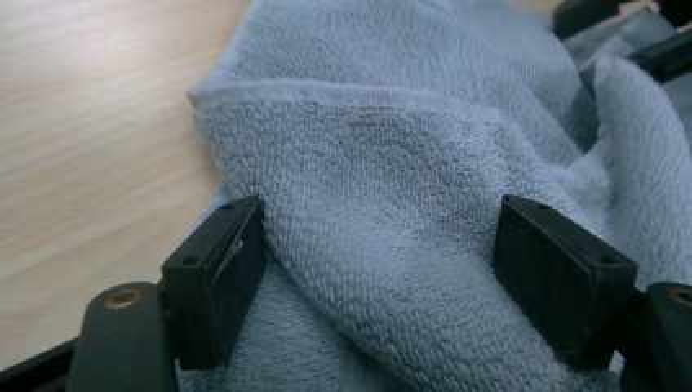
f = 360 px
<question>What's the camera's distance to the spot at pixel (206, 175)?</question>
<answer>113mm</answer>
<question>Does the spot at pixel (82, 141) sit beyond the 180mm mark from the camera? True or false?</question>
<answer>False</answer>
<question>how far away is the towel seen at (425, 203) from the camera in this shot
Write not visible for anything that's not in the picture.</question>
<answer>106mm</answer>
